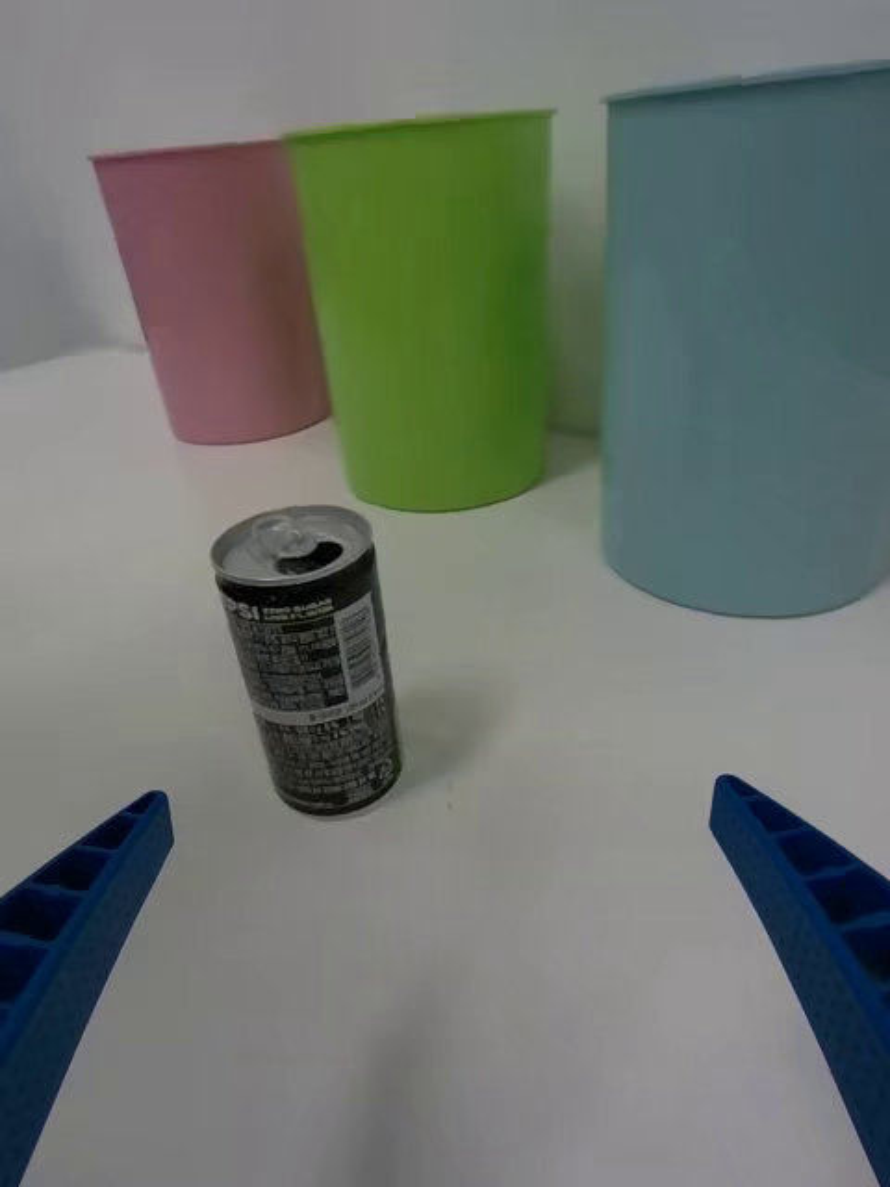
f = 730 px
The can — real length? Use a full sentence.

Along its longest axis, the can measures 0.112m.

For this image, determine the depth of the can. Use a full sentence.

The distance from the camera to the can comes out to 0.231m.

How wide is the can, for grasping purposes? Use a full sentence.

The can is approximately 0.048m in width.

